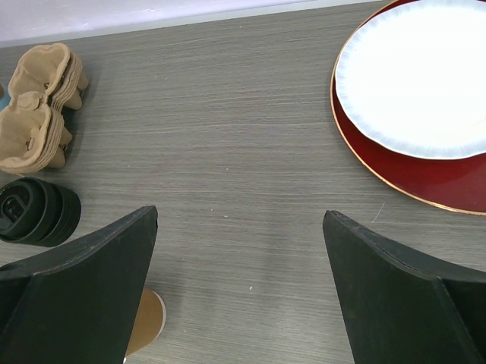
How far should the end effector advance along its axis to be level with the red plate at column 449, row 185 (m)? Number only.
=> 0.114
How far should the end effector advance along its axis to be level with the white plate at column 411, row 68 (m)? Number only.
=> 0.252
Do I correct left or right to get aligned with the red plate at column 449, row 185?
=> right
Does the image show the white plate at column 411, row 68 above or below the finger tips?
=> above
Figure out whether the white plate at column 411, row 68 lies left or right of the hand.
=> right
